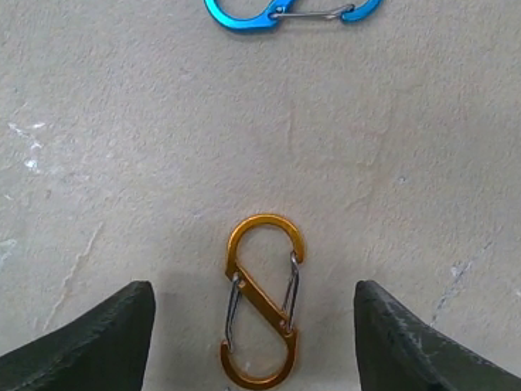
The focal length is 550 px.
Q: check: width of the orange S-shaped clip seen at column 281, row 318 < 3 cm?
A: Yes.
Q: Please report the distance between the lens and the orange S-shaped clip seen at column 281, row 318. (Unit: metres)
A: Roughly 0.162 m.
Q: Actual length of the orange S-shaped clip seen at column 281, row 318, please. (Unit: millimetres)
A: Roughly 52 mm.
